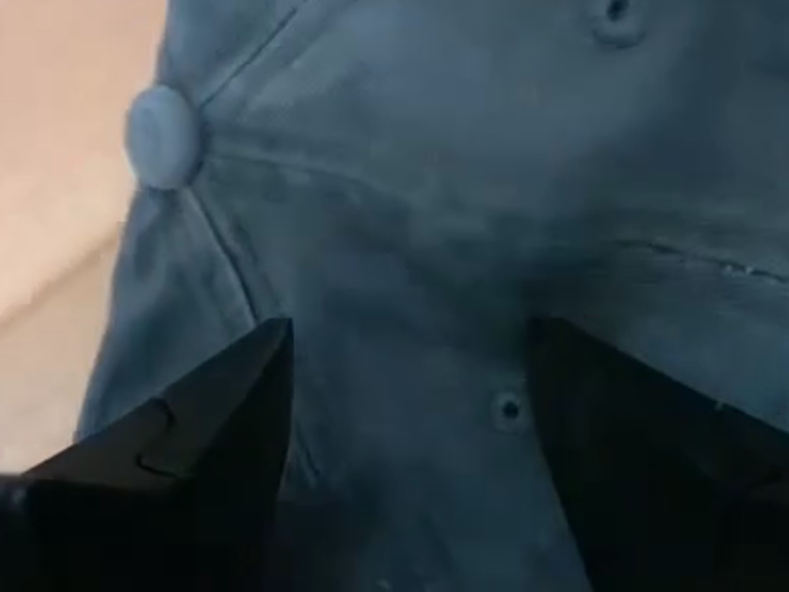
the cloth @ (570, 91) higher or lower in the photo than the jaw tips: Higher.
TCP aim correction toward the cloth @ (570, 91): Right by 3 centimetres; up by 4 centimetres.
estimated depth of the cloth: 10 centimetres.
